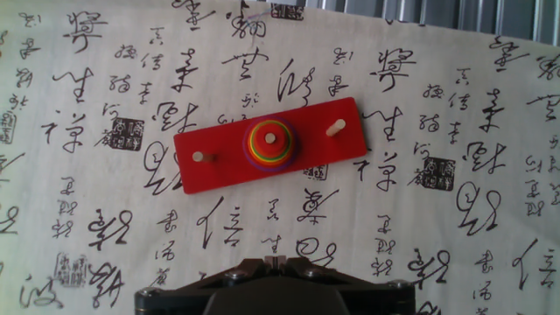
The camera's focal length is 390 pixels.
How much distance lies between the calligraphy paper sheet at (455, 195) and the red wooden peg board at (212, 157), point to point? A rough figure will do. 23 cm
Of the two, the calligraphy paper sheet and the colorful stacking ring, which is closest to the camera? the colorful stacking ring
